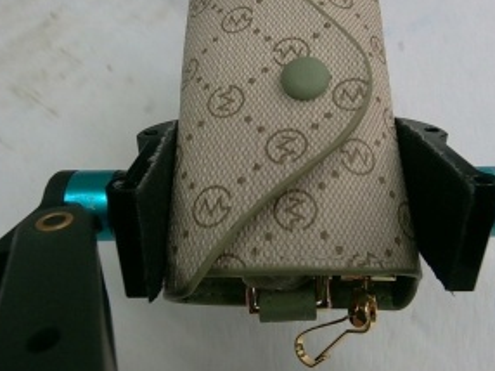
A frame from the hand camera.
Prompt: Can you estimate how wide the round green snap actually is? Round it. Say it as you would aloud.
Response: One centimetre.

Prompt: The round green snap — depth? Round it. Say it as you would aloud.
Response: Nine centimetres.

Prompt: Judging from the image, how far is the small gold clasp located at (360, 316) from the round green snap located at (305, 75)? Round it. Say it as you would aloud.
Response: Six centimetres.

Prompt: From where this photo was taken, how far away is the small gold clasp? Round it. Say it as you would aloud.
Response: Eight centimetres.

